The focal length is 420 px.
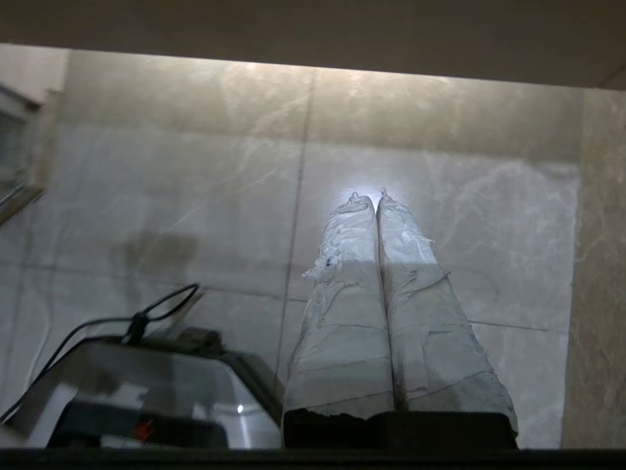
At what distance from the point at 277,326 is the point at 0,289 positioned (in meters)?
0.63

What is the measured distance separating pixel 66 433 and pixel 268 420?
31.8 centimetres

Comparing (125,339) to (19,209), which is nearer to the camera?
(125,339)

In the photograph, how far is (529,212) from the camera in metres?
0.83

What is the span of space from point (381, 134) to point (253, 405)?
58.3 cm

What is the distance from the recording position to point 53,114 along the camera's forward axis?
994 millimetres

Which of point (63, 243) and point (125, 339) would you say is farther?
point (63, 243)

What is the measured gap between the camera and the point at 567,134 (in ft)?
2.75

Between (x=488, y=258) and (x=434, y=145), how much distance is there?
10.22 inches

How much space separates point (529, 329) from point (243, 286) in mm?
592

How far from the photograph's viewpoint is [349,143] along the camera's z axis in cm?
90.0

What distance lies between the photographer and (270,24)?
23.46 inches

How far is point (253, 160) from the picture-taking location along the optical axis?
92.6 cm

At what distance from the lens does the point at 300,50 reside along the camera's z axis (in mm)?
660

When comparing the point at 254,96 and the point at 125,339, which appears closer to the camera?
the point at 125,339

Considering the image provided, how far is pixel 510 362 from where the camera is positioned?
2.679 ft

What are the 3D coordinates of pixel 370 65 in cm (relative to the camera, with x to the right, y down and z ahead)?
(9.3, -27.3, 67.6)

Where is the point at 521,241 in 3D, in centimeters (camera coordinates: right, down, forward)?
(42.5, 1.2, 83.2)

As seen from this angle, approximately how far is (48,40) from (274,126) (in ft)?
1.38

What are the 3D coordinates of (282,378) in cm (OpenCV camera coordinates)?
(-6.2, 29.9, 87.9)

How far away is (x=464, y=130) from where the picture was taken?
86.8cm
